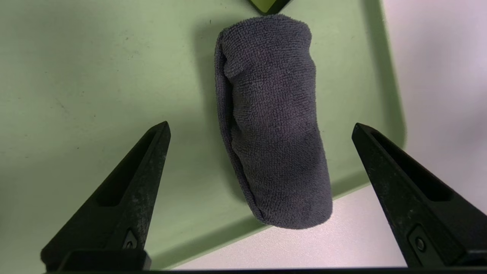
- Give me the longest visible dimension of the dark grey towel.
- Roughly 0.12 metres.
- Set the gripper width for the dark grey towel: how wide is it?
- 0.06 metres or so.
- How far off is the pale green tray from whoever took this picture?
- Its depth is about 0.15 metres.
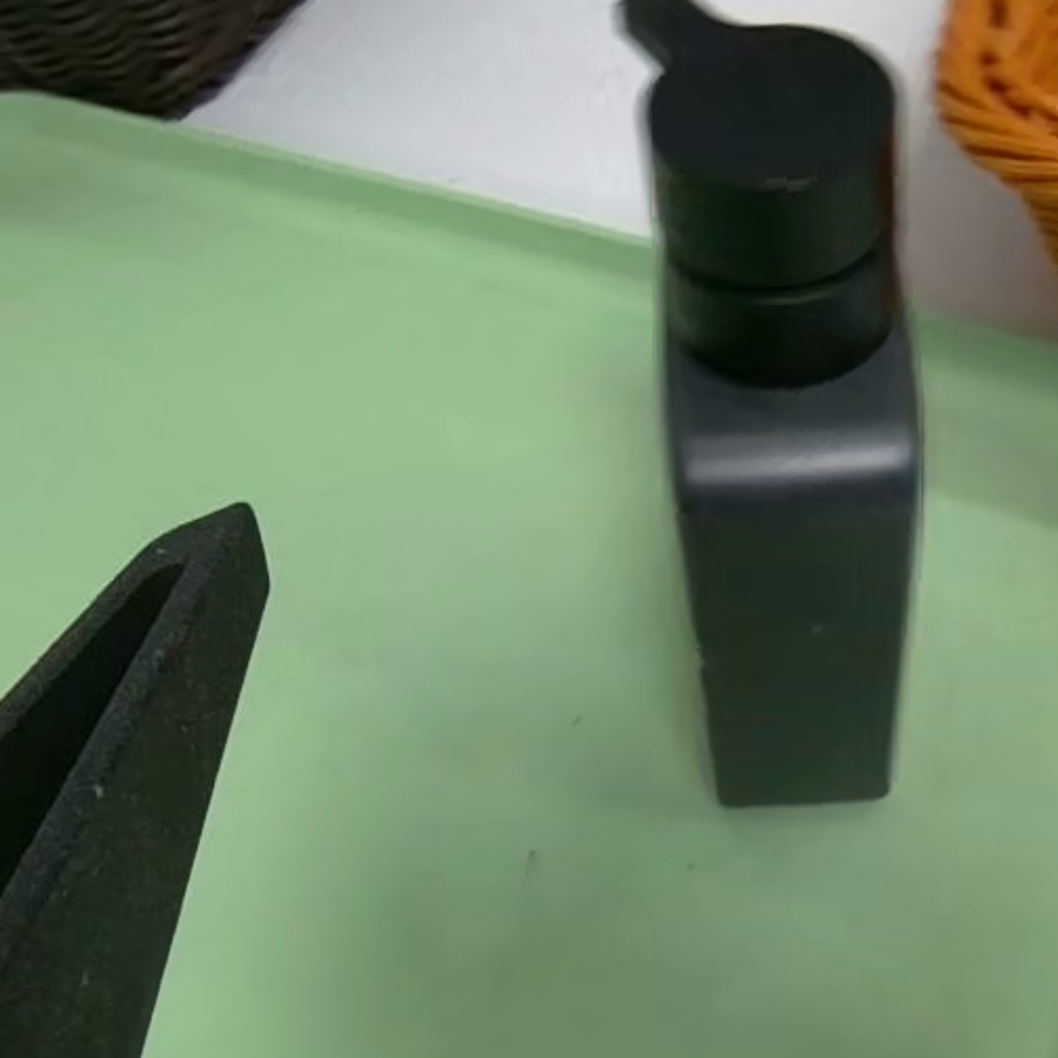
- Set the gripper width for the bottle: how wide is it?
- 0.03 metres or so.
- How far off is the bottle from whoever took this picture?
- Its depth is about 0.16 metres.
